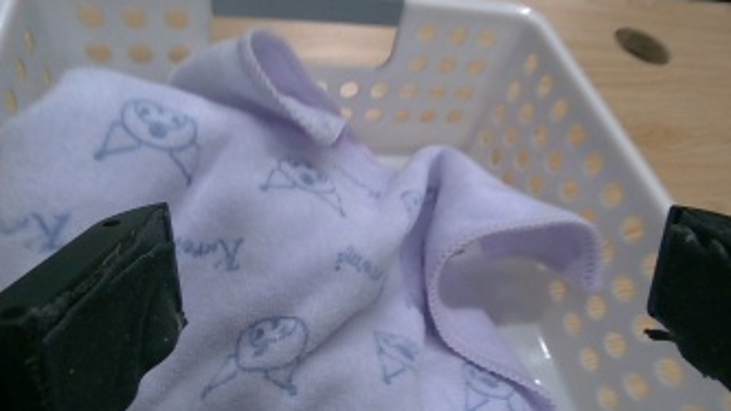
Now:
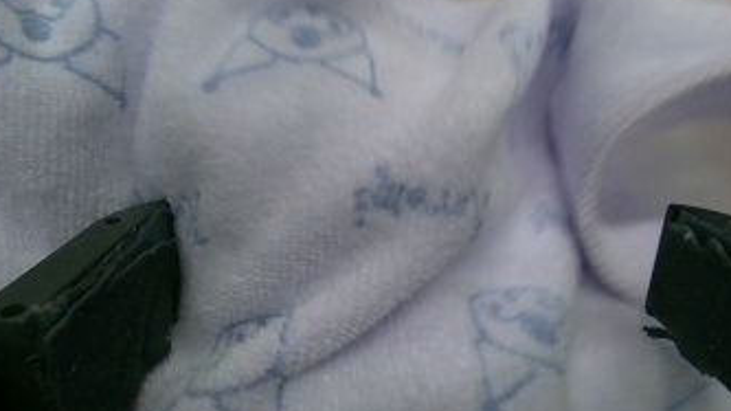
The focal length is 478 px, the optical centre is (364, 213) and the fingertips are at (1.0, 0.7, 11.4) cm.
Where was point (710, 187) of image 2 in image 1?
[514, 296]
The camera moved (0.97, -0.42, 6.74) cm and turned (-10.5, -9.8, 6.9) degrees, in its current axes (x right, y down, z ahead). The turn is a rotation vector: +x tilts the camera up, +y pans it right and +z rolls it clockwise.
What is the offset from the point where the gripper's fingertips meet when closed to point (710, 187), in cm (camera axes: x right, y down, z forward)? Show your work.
Match in image 1: (514, 296)
Lens distortion: small
With the camera's turn undone = (514, 296) rotated by (10.5, 9.8, -6.9) degrees = (612, 186)
Parallax in x = 612 - 710 = -98 px
Pixels from centre = 612 - 364 = 248 px
Depth = (focal length * move right - pixels from centre * move ahead) / parallax = (478 * 0.97 - 248 * 6.74) / (-98) = (463.66 - 1671.52) / (-98) = -1207.86 / (-98) = 12.3 cm
Right of the camera = (x - centre x) * depth / focal length = (710 - 364) * 12.3 / 478 = 8.9 cm
Down from the camera = (y - centre y) * depth / focal length = (187 - 213) * 12.3 / 478 = -0.7 cm
Offset = (right, down, depth) - fingertips = (8.9, -0.7, 12.3) - (1.0, 0.7, 11.4) = (7.9, -1.4, 0.9) cm
Between the fingers? no
